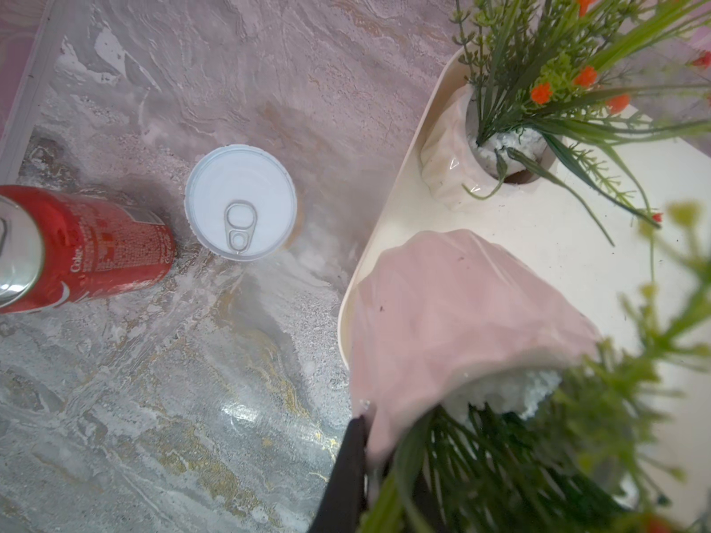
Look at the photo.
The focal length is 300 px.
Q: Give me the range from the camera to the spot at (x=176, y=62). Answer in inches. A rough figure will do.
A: Roughly 10in from the viewpoint.
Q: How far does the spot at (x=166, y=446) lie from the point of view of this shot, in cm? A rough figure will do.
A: Depth: 28cm.
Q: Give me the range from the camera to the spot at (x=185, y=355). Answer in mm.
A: Somewhere near 279mm.
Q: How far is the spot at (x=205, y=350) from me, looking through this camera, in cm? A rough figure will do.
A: About 28cm.
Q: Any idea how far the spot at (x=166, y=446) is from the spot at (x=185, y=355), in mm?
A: Around 78mm.
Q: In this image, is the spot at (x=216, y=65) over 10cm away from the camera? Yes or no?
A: yes
